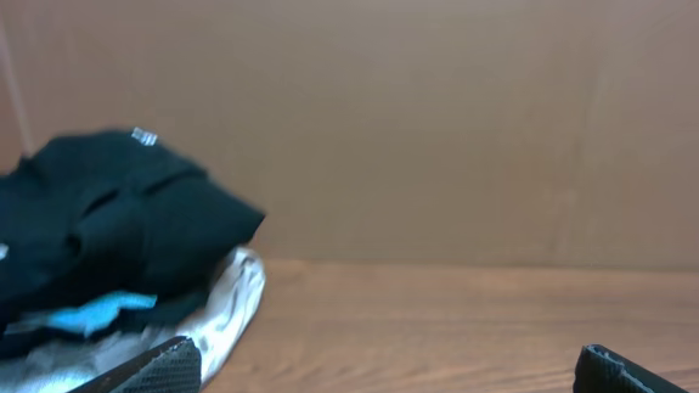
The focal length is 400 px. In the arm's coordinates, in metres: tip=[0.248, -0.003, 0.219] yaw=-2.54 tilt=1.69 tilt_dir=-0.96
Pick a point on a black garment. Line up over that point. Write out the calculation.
Black garment: at (119, 220)
Spot straight below the gripper: below the picture
Error right in the picture ≈ -0.210 m
Error up in the picture ≈ 0.215 m
Picture right, in the arm's axes = (cos(yaw), sin(yaw)) = (cos(-2.54), sin(-2.54)) = (-0.824, -0.566)
Picture up, in the arm's axes = (-sin(yaw), cos(yaw)) = (0.566, -0.824)
Move = error right × picture right + error up × picture up = -0.210 × (-0.824, -0.566) + 0.215 × (0.566, -0.824) = (0.295, -0.058) m
Goal = tip + move = (0.248, -0.003) + (0.295, -0.058) = (0.543, -0.061) m
Distance to move = √(0.295² + (-0.058)²) = 0.301 m
Lined up to begin with (within 0.02 m)? 0.301 ≥ 0.02, so no
